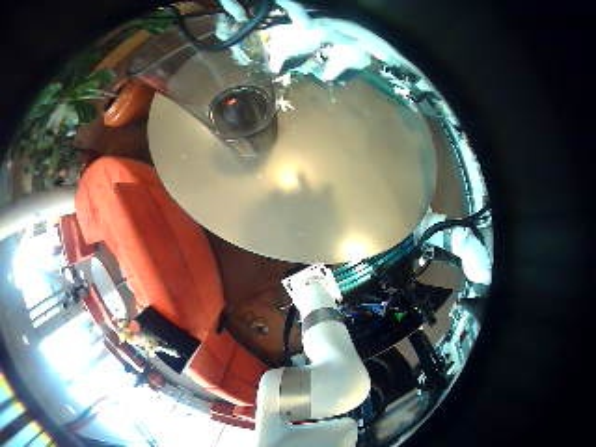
How much distance separates the camera from the spot at pixel (203, 151)? No need to be exact. Reply in plain English.
=> Around 11 inches.
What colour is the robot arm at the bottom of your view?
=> The robot arm is white.
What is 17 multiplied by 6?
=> It's 102.
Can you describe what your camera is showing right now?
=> Through a round fisheye view, I see a pale, shiny round tabletop with a transparent object on it. Around it are a bright orange-red seat, green leafy plants, a white robot arm and some dark cables. Bright light comes in at the lower left, and the corners of the picture are black.
is the spot at pixel (354, 250) behind the spot at pixel (153, 284) depth-wise
True or false?
=> False
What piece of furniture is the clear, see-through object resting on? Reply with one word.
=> Table
